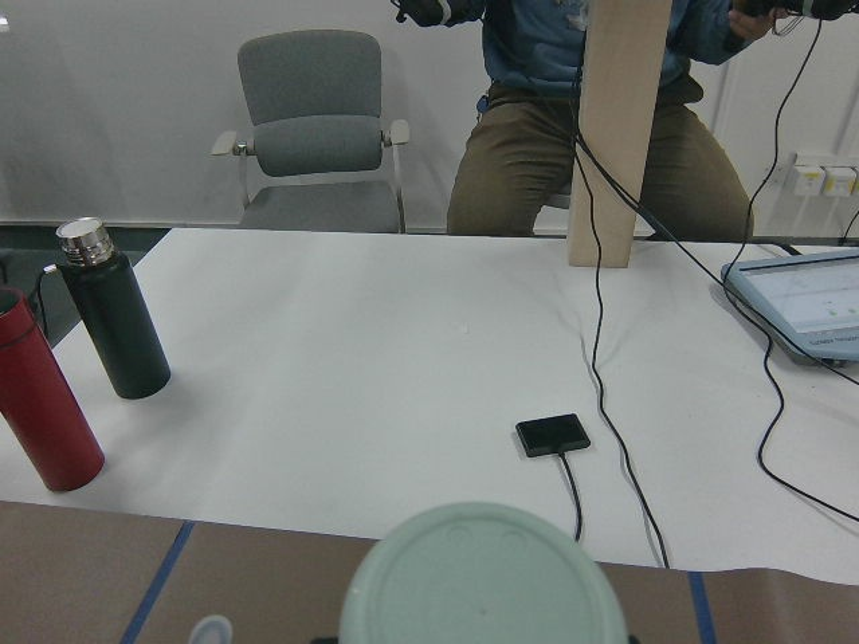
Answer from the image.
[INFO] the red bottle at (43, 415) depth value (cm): 62.6
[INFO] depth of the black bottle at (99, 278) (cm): 69.2
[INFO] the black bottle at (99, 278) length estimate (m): 0.233
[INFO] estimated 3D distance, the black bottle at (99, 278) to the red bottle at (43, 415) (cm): 15.9
